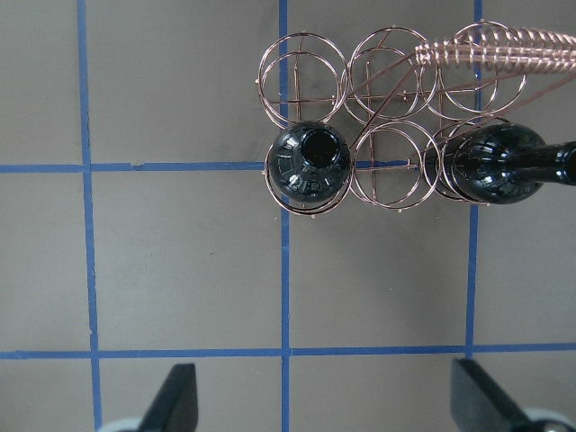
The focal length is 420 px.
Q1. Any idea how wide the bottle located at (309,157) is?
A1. 7.1 cm

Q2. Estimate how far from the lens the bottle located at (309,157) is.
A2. 26.3 cm

